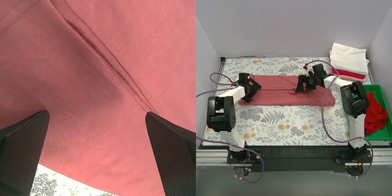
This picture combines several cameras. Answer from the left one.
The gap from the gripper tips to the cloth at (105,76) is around 0.040 meters.
